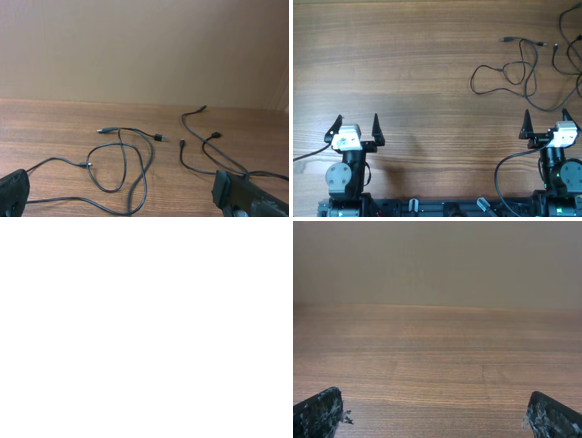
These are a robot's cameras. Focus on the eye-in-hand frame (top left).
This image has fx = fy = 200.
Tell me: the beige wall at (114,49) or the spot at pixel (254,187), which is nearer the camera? spot at pixel (254,187)
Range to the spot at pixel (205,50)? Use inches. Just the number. 23.1
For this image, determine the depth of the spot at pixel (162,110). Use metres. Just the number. 0.616
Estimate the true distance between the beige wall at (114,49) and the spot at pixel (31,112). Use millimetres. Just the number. 299
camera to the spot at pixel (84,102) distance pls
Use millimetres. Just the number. 613
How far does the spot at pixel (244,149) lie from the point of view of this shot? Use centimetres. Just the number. 46.1
